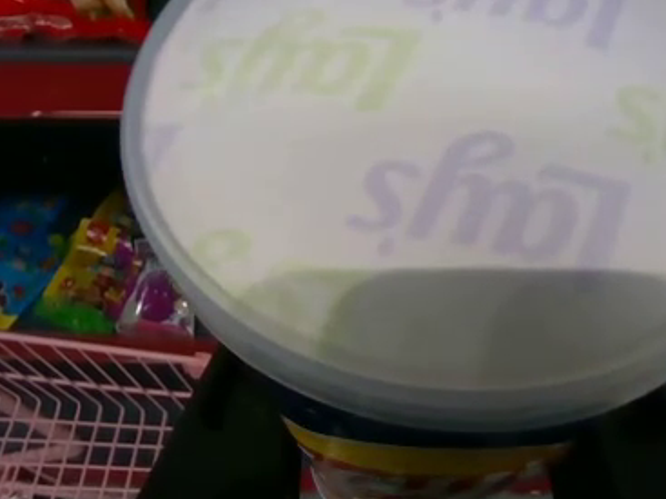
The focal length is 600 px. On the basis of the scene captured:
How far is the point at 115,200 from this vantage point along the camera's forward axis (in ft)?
2.988

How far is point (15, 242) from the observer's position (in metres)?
0.867

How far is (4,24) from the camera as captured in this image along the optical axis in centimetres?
47.7

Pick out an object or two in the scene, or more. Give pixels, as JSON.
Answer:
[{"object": "yellow chip can", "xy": [452, 175]}]

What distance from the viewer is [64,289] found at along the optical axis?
0.809 meters

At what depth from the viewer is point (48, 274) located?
83.3 cm

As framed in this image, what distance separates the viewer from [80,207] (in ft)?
3.020

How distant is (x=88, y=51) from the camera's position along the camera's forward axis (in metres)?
0.462
